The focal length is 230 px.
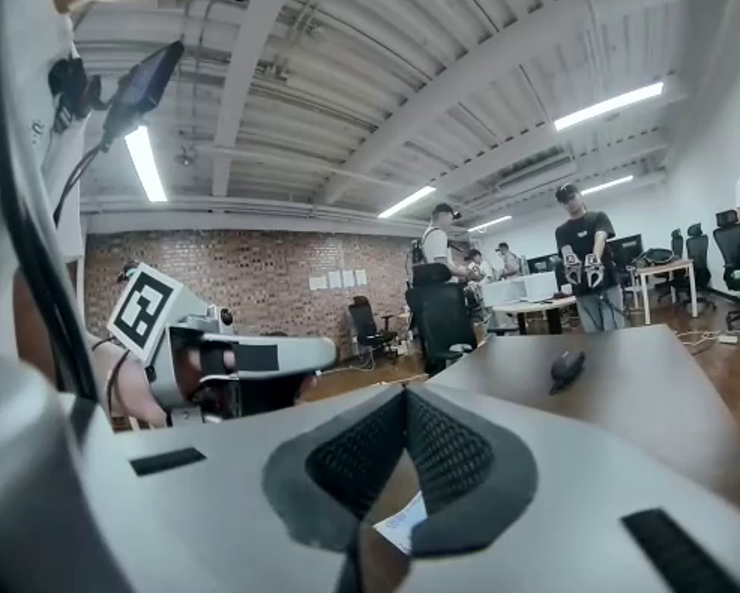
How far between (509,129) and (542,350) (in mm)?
3102

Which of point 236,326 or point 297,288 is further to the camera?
point 297,288

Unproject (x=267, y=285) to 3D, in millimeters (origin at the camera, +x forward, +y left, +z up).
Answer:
(3447, 1589, 142)

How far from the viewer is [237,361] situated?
0.165m

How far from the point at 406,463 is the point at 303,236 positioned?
391.8 centimetres

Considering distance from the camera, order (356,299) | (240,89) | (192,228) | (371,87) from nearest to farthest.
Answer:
(240,89) < (371,87) < (192,228) < (356,299)

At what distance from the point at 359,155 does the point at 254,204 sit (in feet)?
5.463

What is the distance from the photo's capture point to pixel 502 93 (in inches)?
63.39

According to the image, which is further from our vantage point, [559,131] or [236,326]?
[236,326]

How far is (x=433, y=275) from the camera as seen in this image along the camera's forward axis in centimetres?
161.0

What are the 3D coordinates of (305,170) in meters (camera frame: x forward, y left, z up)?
(2.965, 0.976, 1.788)

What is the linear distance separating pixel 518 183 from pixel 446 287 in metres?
3.143

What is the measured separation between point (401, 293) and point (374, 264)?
0.908m

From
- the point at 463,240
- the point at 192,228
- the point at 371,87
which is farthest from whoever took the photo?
the point at 463,240

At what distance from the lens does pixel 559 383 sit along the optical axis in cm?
45.9

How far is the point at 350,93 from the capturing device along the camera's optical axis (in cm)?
170.3

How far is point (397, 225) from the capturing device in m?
4.974

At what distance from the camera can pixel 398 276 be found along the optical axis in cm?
499.0

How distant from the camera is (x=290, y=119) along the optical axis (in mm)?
1957

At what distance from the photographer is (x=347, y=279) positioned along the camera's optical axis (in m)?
4.262

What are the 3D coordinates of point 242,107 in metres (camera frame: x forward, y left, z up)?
(1.343, 1.065, 1.435)

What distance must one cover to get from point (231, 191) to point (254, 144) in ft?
4.025

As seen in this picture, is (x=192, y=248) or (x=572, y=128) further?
(x=192, y=248)
